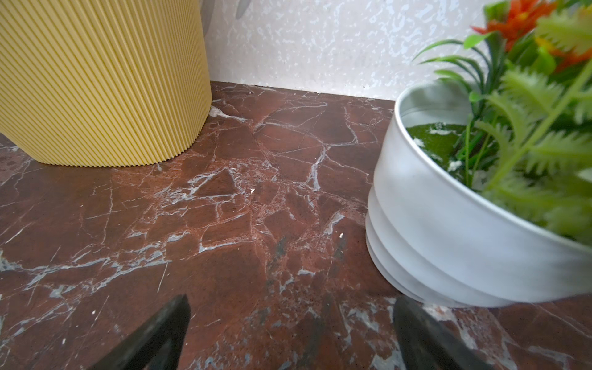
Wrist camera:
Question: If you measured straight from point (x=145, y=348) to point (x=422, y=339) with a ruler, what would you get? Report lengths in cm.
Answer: 9.4 cm

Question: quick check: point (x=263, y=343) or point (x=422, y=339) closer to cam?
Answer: point (x=422, y=339)

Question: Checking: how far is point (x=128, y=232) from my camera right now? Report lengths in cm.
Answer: 18.9 cm

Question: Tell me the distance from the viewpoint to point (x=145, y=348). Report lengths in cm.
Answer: 6.7 cm

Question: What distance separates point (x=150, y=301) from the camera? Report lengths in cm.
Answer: 15.5 cm

